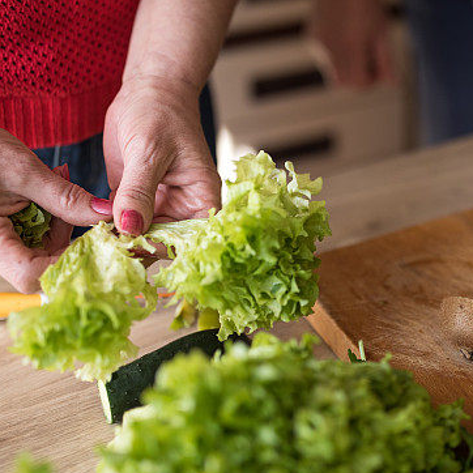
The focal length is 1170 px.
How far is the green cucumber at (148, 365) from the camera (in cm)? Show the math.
Endpoints: (103, 413), (216, 330)
True size ≈ 9.1 cm
Apparent size = sqrt((216 - 103)^2 + (413 - 330)^2) = 140 px
Depth = focal length * true size / apparent size = 1170 * 9.1 / 140 = 76.0 cm
